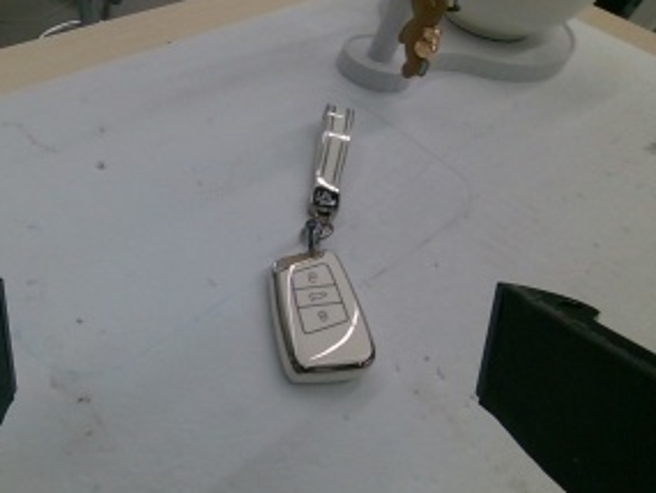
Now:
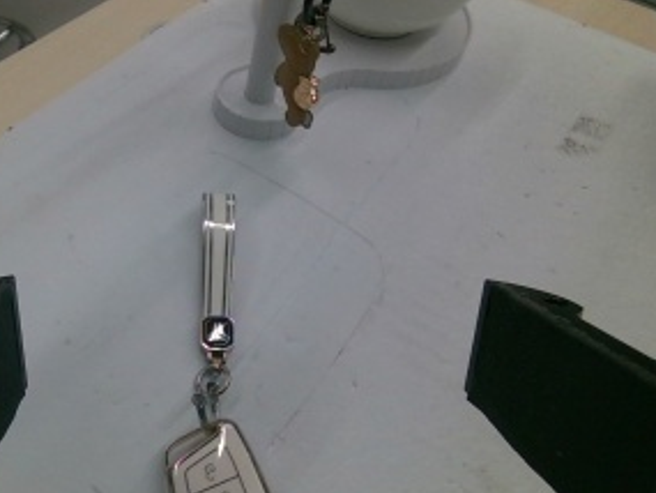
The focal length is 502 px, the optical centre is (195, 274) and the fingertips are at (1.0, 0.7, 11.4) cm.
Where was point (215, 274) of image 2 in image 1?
[329, 164]
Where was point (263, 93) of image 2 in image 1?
[384, 53]
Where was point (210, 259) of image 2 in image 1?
[326, 153]
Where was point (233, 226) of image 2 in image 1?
[348, 138]
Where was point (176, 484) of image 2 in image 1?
[281, 281]
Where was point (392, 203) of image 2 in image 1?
[484, 154]
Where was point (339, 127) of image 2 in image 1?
[445, 95]
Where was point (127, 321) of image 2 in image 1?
[250, 181]
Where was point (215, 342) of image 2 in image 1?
[322, 205]
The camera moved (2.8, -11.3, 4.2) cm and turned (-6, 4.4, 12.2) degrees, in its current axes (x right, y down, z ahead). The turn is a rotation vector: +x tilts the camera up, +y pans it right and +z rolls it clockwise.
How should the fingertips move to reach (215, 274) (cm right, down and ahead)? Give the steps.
Match in image 1: (329, 164)
Lens distortion: small
Corrected for the turn = (329, 164) rotated by (6, -4.4, -12.2) degrees = (260, 87)
Disparity in y = 87 - 274 = -187 px
Pixels from centre = 87 - 274 = -187 px
Depth = (focal length * move down - pixels from centre * move ahead) / disparity = (502 * (-11.3) - (-187) * 4.2) / (-187) = (-5672.6 - (-785.4)) / (-187) = -4887.2 / (-187) = 26.1 cm
Right of the camera = (x - centre x) * depth / focal length = (215 - 195) * 26.1 / 502 = 1.0 cm
Down from the camera = (y - centre y) * depth / focal length = (274 - 274) * 26.1 / 502 = 0.0 cm
Offset = (right, down, depth) - fingertips = (1.0, 0.0, 26.1) - (1.0, 0.7, 11.4) = (0.0, -0.7, 14.7) cm
Between the fingers? no
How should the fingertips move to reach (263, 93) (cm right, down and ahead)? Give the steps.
Match in image 1: (384, 53)
Lens distortion: small
Corrected for the turn = (384, 53) rotated by (6, -4.4, -12.2) degrees = (293, -40)
Disparity in y = -40 - 93 = -133 px
Pixels from centre = -40 - 274 = -314 px
Depth = (focal length * move down - pixels from centre * move ahead) / disparity = (502 * (-11.3) - (-314) * 4.2) / (-133) = (-5672.6 - (-1318.8)) / (-133) = -4353.8 / (-133) = 32.7 cm
Right of the camera = (x - centre x) * depth / focal length = (263 - 195) * 32.7 / 502 = 4.4 cm
Down from the camera = (y - centre y) * depth / focal length = (93 - 274) * 32.7 / 502 = -11.8 cm
Offset = (right, down, depth) - fingertips = (4.4, -11.8, 32.7) - (1.0, 0.7, 11.4) = (3.4, -12.5, 21.3) cm
Between the fingers? no
